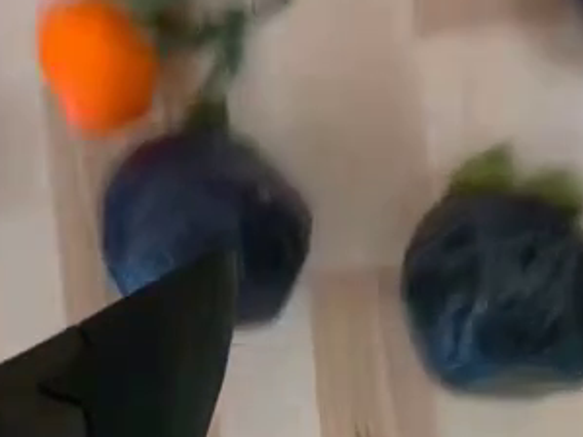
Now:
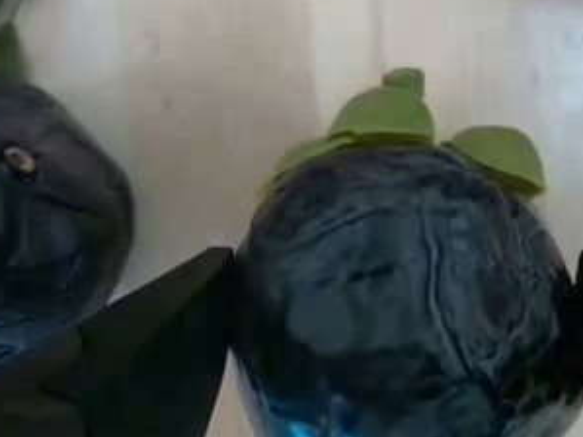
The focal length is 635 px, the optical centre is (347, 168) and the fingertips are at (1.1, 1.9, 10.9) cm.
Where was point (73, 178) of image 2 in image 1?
[286, 205]
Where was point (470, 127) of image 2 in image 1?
[537, 171]
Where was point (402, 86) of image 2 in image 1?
[501, 153]
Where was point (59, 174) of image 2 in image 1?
[280, 204]
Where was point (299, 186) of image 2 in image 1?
[460, 224]
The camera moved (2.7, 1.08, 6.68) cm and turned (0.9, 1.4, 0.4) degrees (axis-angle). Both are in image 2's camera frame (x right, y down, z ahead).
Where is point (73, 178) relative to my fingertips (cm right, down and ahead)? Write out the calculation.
In image 1: (286, 205)
Lens distortion: small
Corrected for the turn = (286, 205) rotated by (-0.9, -1.4, -0.4) degrees = (271, 216)
Disparity in x = 271 - 73 = 198 px
Pixels from centre = 271 - 347 = -76 px
Depth = (focal length × move right - pixels from centre × move ahead) / disparity = (635 × 2.7 - (-76) × 6.68) / 198 = (1714.5 - (-507.68)) / 198 = 2222.18 / 198 = 11.2 cm
Right of the camera = (x - centre x) × depth / focal length = (73 - 347) × 11.2 / 635 = -4.8 cm
Down from the camera = (y - centre y) × depth / focal length = (178 - 168) × 11.2 / 635 = 0.2 cm
From the fingertips = (right, down, depth) - fingertips = (-4.8, 0.2, 11.2) - (1.1, 1.9, 10.9) = (-5.9, -1.7, 0.3) cm
Is that point where the fingertips would close? no
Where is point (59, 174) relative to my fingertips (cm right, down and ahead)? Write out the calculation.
In image 1: (280, 204)
Lens distortion: small
Corrected for the turn = (280, 204) rotated by (-0.9, -1.4, -0.4) degrees = (264, 215)
Disparity in x = 264 - 59 = 205 px
Pixels from centre = 264 - 347 = -83 px
Depth = (focal length × move right - pixels from centre × move ahead) / disparity = (635 × 2.7 - (-83) × 6.68) / 205 = (1714.5 - (-554.44)) / 205 = 2268.94 / 205 = 11.1 cm
Right of the camera = (x - centre x) × depth / focal length = (59 - 347) × 11.1 / 635 = -5.0 cm
Down from the camera = (y - centre y) × depth / focal length = (174 - 168) × 11.1 / 635 = 0.1 cm
From the fingertips = (right, down, depth) - fingertips = (-5.0, 0.1, 11.1) - (1.1, 1.9, 10.9) = (-6.1, -1.8, 0.2) cm
Is that point where the fingertips would close? no
